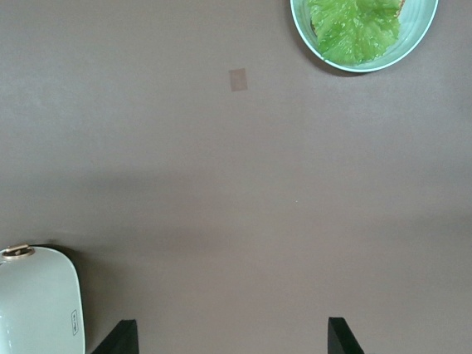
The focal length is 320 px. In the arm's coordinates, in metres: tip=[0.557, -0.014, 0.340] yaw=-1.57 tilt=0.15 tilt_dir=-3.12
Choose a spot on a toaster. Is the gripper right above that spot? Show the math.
Toaster: at (35, 326)
Where the gripper would land: (247, 189)
Error right in the picture ≈ -0.279 m
Error up in the picture ≈ -0.152 m
Picture right, in the arm's axes = (cos(yaw), sin(yaw)) = (cos(-1.57), sin(-1.57)) = (0.001, -1.000)
Picture up, in the arm's axes = (-sin(yaw), cos(yaw)) = (1.000, 0.001)
Move = error right × picture right + error up × picture up = -0.279 × (0.001, -1.000) + (-0.152) × (1.000, 0.001) = (-0.152, 0.279) m
Target = tip + move = (0.557, -0.014) + (-0.152, 0.279) = (0.405, 0.265) m
Length of the move = √((-0.152)² + 0.279²) = 0.318 m
Lined up (within 0.02 m)? 0.318 ≥ 0.02, so no
